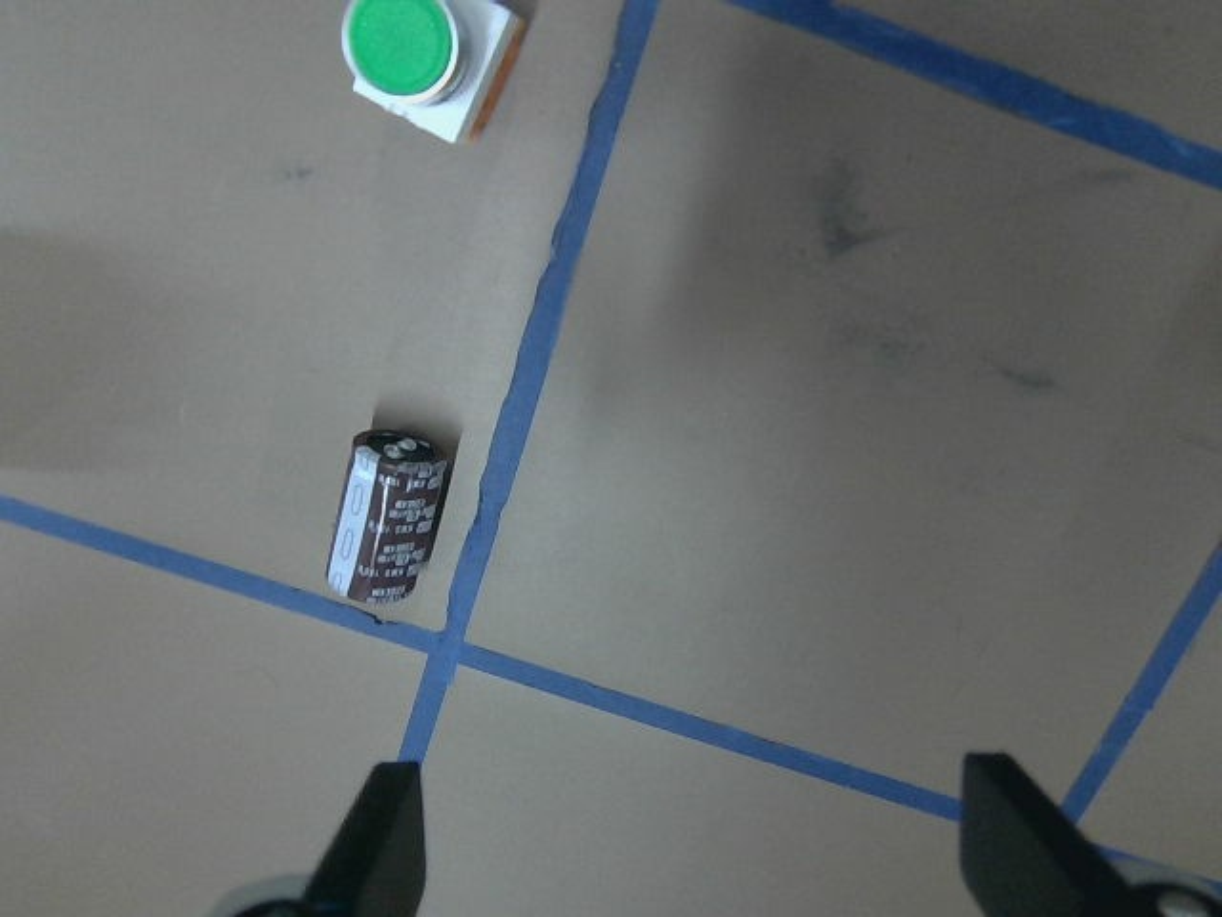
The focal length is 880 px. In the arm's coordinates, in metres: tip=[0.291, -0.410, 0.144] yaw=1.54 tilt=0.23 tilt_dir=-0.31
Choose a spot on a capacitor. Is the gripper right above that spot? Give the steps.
Capacitor: pixel (386, 518)
Where the gripper would land: (680, 493)
Gap right in the image ≈ -0.091 m
Gap up in the image ≈ 0.002 m
Image right, in the arm's axes = (cos(yaw), sin(yaw)) = (cos(1.54), sin(1.54)) = (0.031, 1.000)
Image up, in the arm's axes = (-sin(yaw), cos(yaw)) = (-1.000, 0.031)
Move = gap right × image right + gap up × image up = -0.091 × (0.031, 1.000) + 0.002 × (-1.000, 0.031) = (-0.005, -0.091) m
New position = tip + move = (0.291, -0.410) + (-0.005, -0.091) = (0.286, -0.501) m
Distance to move = √((-0.005)² + (-0.091)²) = 0.091 m
Lined up (within 0.02 m)? 0.091 ≥ 0.02, so no
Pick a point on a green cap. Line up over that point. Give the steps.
Green cap: pixel (411, 46)
Where the gripper would land: (680, 493)
Gap right in the image ≈ -0.063 m
Gap up in the image ≈ 0.132 m
Image right, in the arm's axes = (cos(yaw), sin(yaw)) = (cos(1.54), sin(1.54)) = (0.031, 1.000)
Image up, in the arm's axes = (-sin(yaw), cos(yaw)) = (-1.000, 0.031)
Move = gap right × image right + gap up × image up = -0.063 × (0.031, 1.000) + 0.132 × (-1.000, 0.031) = (-0.134, -0.059) m
New position = tip + move = (0.291, -0.410) + (-0.134, -0.059) = (0.157, -0.469) m
Distance to move = √((-0.134)² + (-0.059)²) = 0.146 m
Already lined up (within 0.02 m)? 0.146 ≥ 0.02, so no
